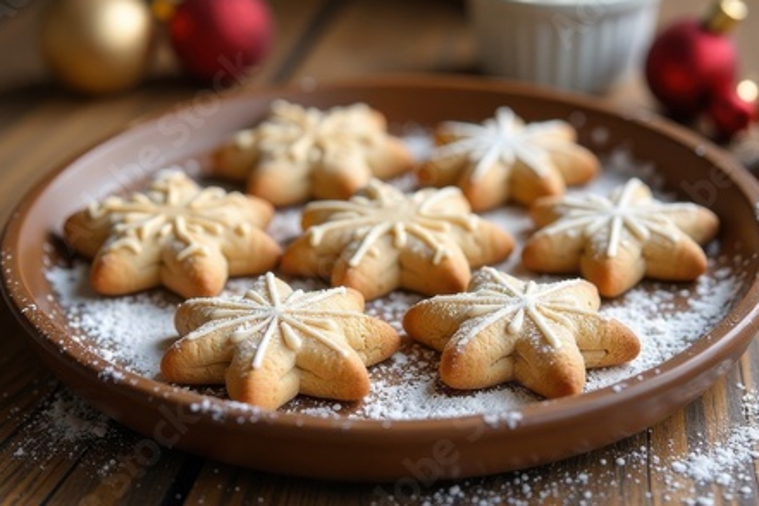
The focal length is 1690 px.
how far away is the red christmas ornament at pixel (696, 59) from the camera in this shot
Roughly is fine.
From the viewpoint of this photo, the red christmas ornament at pixel (696, 59) is 72 centimetres away.
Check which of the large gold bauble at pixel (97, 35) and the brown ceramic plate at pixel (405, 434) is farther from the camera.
Comparing the brown ceramic plate at pixel (405, 434) and the large gold bauble at pixel (97, 35), the more distant object is the large gold bauble.
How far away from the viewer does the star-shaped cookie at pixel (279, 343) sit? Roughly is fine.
Along the camera's viewing axis, the star-shaped cookie at pixel (279, 343) is 54 centimetres out.
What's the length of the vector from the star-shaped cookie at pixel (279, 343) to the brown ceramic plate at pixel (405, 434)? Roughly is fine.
The star-shaped cookie at pixel (279, 343) and the brown ceramic plate at pixel (405, 434) are 6 centimetres apart.
